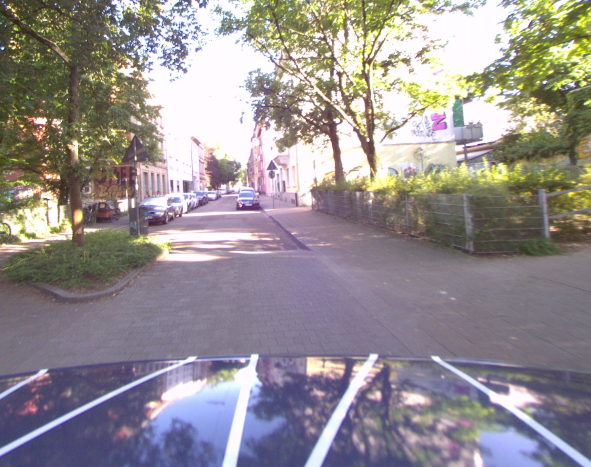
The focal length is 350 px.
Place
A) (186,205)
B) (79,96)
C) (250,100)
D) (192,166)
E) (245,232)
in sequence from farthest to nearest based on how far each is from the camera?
(192,166), (186,205), (250,100), (245,232), (79,96)

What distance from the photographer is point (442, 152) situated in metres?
25.5

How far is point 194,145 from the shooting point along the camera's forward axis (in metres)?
58.2

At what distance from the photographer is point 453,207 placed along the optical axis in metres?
7.30

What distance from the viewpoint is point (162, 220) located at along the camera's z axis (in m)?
17.4

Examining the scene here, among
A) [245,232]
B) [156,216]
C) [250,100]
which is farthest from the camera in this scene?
[156,216]

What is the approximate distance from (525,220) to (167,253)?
768cm

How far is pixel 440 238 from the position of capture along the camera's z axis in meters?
7.83

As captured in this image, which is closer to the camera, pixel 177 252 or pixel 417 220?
pixel 417 220

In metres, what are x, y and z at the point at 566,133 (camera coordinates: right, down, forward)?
(11.93, -4.54, 16.65)

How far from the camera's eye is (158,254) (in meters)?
8.02

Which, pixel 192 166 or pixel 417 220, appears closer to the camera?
pixel 417 220

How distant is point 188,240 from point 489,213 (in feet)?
29.8

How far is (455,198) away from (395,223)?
2.35 metres

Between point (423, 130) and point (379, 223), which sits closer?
point (379, 223)

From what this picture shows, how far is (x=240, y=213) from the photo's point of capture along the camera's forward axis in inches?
934

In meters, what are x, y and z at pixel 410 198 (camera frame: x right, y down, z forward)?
(2.72, -0.87, 8.89)

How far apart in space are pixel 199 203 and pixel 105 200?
12.6 m

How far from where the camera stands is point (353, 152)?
24442mm

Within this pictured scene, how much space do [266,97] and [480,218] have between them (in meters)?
14.1

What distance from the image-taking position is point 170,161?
37.4 meters

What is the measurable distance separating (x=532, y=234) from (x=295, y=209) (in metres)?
16.9

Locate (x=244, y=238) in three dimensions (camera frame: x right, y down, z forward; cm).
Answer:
(-188, 16, 1250)
